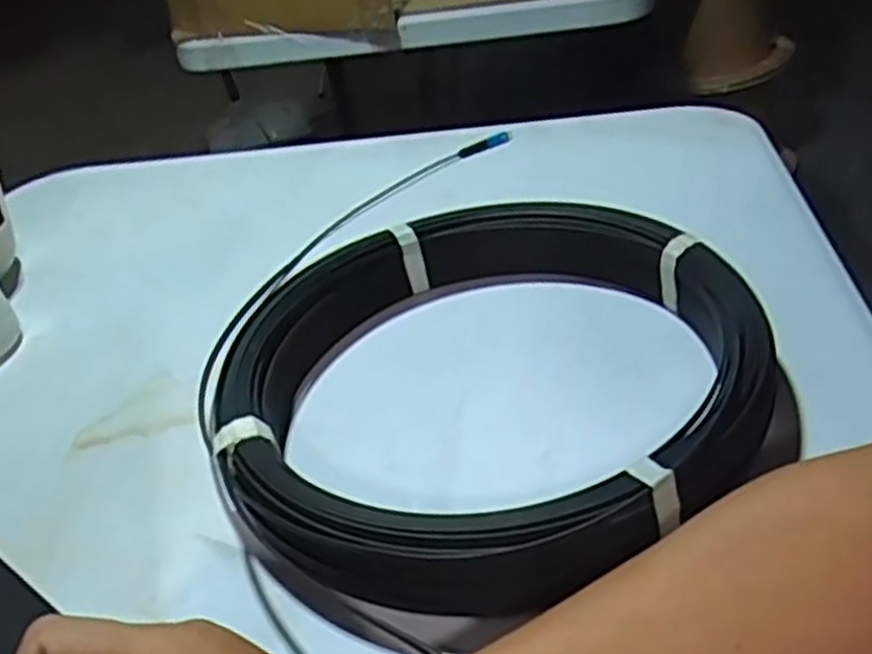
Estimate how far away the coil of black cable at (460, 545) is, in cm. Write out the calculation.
Endpoints: (214, 406), (775, 406)
True span ~ 31.6 cm
Span in pixels = 775 - 214 = 561 px
Focal length ~ 820 px
Distance from the camera = focal length * true span / span in pixels = 820 * 31.6 / 561 = 46.2 cm
